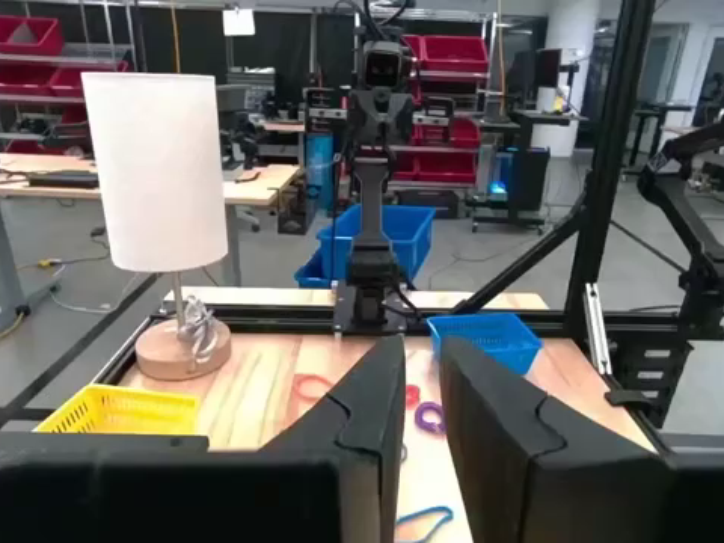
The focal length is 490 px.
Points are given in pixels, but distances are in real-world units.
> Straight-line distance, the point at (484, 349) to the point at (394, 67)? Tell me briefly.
Best guess: 0.45 meters.
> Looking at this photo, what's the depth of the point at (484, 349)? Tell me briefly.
About 0.78 meters.
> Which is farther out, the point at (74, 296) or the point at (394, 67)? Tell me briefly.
The more distant is the point at (74, 296).
